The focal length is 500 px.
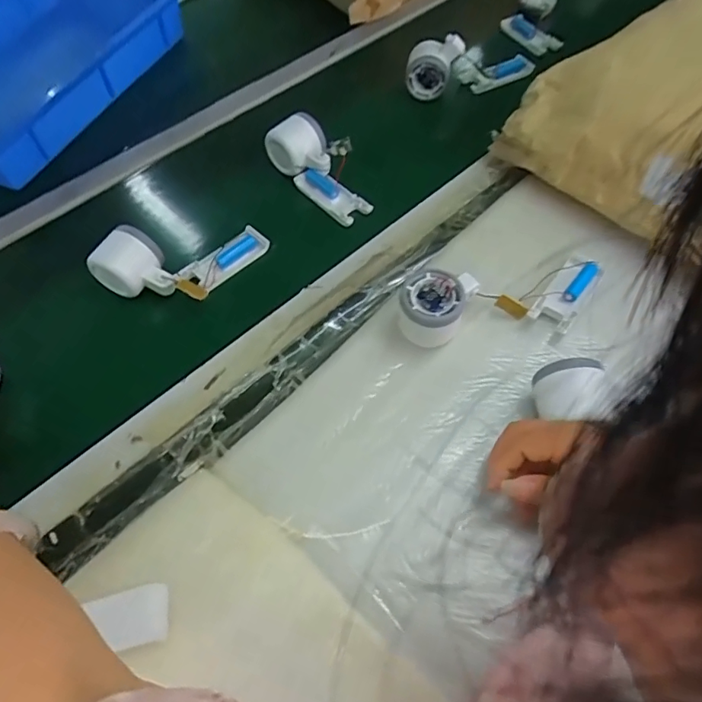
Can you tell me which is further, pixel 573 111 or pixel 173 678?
pixel 573 111

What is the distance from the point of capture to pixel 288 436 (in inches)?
17.19

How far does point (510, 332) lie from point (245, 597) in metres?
0.33

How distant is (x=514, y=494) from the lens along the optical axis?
0.36 m

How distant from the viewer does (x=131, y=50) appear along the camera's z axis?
2.387ft

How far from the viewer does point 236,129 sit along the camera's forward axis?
26.27 inches

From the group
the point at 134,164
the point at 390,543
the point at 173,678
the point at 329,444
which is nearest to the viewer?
the point at 173,678

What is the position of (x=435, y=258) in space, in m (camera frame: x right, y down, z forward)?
(0.089, -0.098, 0.528)

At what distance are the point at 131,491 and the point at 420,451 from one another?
249 millimetres

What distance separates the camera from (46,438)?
49.7cm

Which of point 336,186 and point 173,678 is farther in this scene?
point 336,186

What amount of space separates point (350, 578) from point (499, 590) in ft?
0.35

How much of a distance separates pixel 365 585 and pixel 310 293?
0.924ft

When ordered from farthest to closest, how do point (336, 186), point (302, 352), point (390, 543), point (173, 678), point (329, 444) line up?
point (336, 186), point (302, 352), point (329, 444), point (390, 543), point (173, 678)

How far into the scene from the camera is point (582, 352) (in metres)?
0.47

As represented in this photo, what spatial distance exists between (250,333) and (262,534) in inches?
7.49

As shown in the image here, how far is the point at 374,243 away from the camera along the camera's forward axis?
551 mm

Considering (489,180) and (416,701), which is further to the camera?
(489,180)

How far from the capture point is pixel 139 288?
517mm

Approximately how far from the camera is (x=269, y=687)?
331 millimetres

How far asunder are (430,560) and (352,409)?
143 millimetres

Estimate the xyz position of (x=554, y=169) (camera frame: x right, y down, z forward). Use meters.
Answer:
(0.227, -0.202, 0.557)

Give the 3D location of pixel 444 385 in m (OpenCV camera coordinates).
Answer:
(0.087, 0.032, 0.465)
